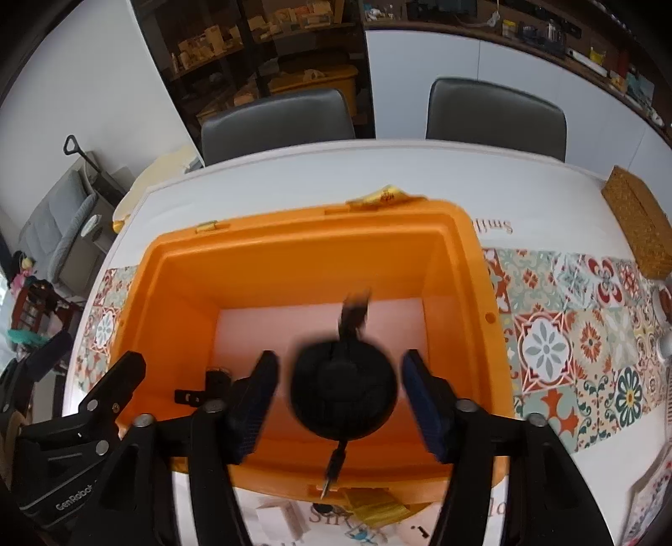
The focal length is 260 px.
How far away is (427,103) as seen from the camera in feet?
2.368

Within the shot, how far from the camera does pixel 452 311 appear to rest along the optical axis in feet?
0.560

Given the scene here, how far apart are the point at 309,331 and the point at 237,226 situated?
141 mm

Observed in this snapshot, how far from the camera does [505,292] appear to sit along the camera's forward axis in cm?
28.5

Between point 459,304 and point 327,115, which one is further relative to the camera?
point 327,115

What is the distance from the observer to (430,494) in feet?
0.296

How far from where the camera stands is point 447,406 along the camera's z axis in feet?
0.235

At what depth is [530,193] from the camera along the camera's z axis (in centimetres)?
36.3

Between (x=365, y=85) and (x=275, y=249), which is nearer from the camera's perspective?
(x=275, y=249)

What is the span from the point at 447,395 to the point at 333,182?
1.369 feet

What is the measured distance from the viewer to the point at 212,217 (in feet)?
1.427

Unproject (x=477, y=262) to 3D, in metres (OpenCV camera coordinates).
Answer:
(0.088, -0.018, 0.150)

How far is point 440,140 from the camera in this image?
1.554 feet

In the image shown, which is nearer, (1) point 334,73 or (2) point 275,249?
(2) point 275,249

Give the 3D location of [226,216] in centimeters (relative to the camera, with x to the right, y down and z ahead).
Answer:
(-20.9, -13.4, 42.9)

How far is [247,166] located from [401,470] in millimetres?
593

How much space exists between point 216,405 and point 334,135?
558 millimetres

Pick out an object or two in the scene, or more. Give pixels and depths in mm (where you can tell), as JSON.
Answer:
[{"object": "wicker box", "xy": [639, 226]}, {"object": "orange bin", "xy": [465, 261], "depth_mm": 153}, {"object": "thin stem", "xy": [337, 463], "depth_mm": 92}, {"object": "black clamp-like mount", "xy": [211, 384], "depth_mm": 249}, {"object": "tiled runner", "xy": [568, 348]}]
